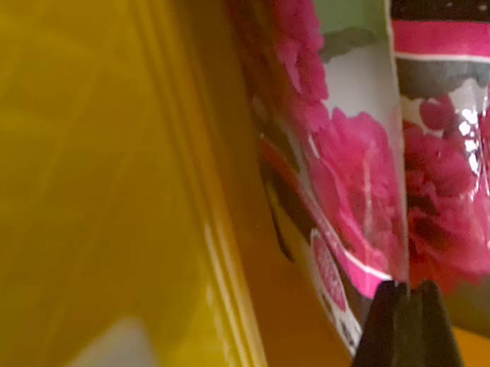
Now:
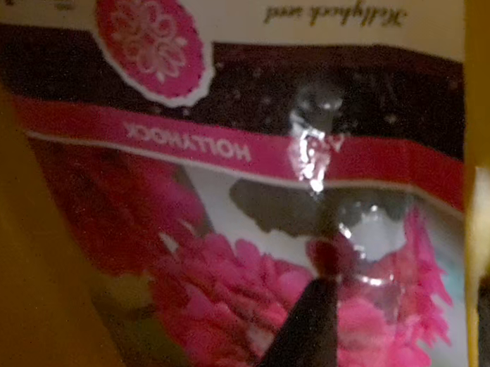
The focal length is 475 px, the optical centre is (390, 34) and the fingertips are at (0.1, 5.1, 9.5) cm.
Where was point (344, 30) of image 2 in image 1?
out of view
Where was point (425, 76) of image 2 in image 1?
out of view
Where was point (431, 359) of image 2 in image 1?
out of view
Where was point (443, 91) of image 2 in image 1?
out of view
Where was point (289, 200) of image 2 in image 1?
[412, 69]
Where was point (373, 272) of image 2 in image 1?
[466, 134]
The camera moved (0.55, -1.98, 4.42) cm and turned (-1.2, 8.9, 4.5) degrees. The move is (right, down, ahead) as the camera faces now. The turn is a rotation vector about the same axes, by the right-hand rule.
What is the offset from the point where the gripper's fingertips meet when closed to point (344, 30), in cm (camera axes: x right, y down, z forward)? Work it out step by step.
Match in image 1: out of view, so can't triangulate
Estimated depth: about 7.6 cm
Right of the camera = (x - centre x) * depth / focal length = (344 - 390) * 7.6 / 475 = -0.7 cm
Down from the camera = (y - centre y) * depth / focal length = (30 - 34) * 7.6 / 475 = -0.1 cm
Offset = (right, down, depth) - fingertips = (-0.7, -0.1, 7.6) - (0.1, 5.1, 9.5) = (-0.8, -5.2, -1.9) cm
Is that point where the fingertips would close? no
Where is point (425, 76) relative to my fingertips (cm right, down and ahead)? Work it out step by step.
Match in image 1: out of view, so can't triangulate
Estimated depth: about 7.7 cm
Right of the camera = (x - centre x) * depth / focal length = (425 - 390) * 7.7 / 475 = 0.6 cm
Down from the camera = (y - centre y) * depth / focal length = (76 - 34) * 7.7 / 475 = 0.7 cm
Offset = (right, down, depth) - fingertips = (0.6, 0.7, 7.7) - (0.1, 5.1, 9.5) = (0.5, -4.4, -1.8) cm
Is that point where the fingertips would close? no
